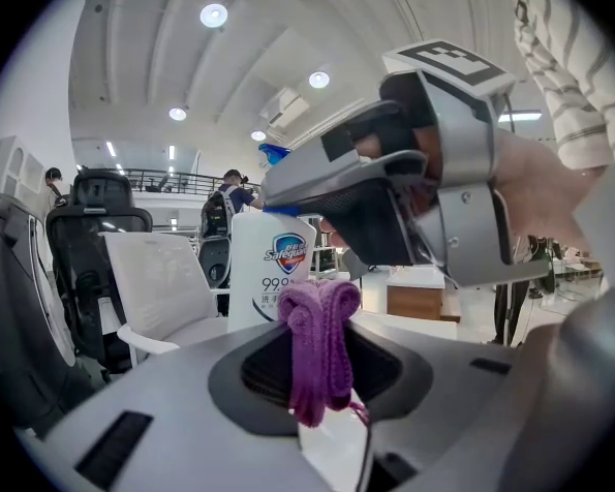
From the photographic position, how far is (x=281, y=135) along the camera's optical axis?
513.0 cm

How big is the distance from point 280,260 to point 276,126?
6.42m

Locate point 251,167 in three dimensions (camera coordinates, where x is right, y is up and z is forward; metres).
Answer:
(-2.347, 3.247, 5.931)

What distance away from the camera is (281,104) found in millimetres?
3585

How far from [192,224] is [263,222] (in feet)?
22.39

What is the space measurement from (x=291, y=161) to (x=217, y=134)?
703.8 centimetres

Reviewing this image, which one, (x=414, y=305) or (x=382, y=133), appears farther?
(x=414, y=305)

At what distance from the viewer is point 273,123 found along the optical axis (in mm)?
4103

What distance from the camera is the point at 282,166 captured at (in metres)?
0.11

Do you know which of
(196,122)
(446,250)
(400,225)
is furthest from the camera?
(196,122)

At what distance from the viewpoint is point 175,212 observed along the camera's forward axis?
447.7cm

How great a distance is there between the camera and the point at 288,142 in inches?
202.10

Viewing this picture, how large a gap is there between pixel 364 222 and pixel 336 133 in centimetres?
7.2

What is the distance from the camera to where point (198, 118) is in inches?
154.90

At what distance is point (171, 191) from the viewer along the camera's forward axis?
4.07 meters

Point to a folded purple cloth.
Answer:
(319, 337)

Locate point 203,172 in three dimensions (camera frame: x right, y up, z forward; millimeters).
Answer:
(-4018, 2807, 5040)

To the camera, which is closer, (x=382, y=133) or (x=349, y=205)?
(x=382, y=133)
